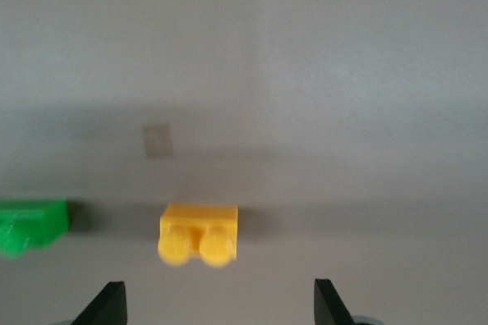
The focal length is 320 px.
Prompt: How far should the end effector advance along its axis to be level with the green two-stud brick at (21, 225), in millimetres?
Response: I'd say 77 mm.

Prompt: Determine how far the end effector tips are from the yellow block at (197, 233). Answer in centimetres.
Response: I estimate 10.1 cm.

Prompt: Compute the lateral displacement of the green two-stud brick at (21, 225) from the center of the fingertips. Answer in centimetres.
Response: Maybe 15.8 cm left.

